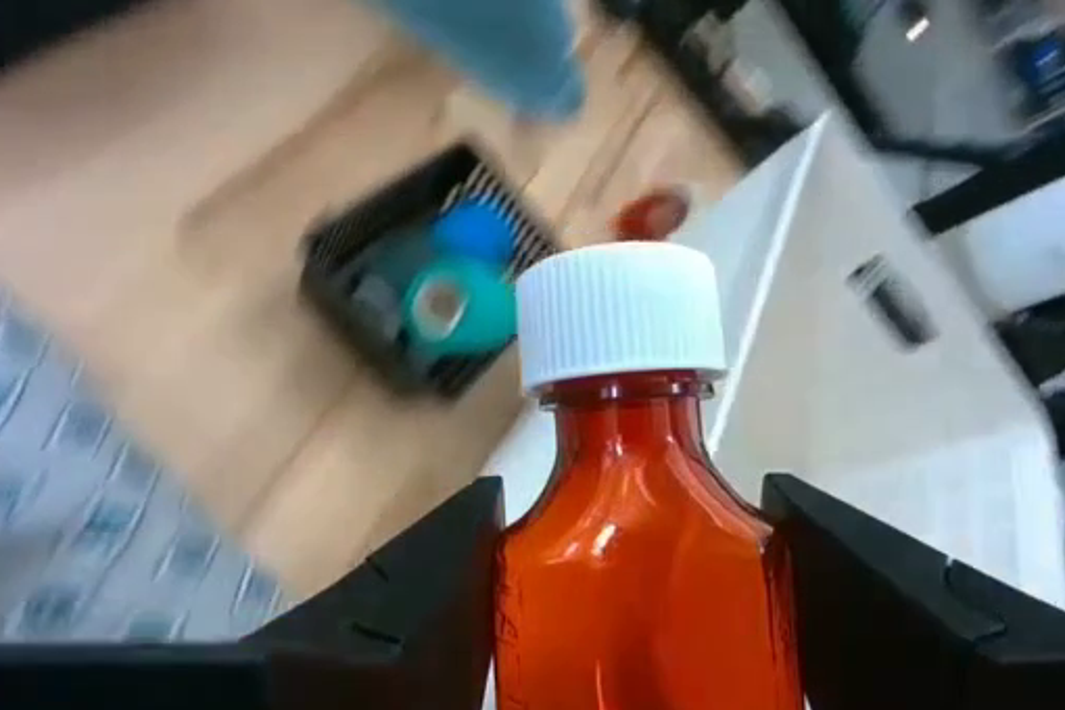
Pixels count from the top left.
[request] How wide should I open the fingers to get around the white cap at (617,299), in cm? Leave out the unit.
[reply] 1.7
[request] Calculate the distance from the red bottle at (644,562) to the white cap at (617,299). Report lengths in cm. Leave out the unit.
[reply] 3.3
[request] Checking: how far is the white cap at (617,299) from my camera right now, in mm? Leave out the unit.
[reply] 88
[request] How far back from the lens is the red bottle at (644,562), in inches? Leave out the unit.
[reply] 3.2
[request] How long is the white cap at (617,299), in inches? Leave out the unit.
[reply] 1.1
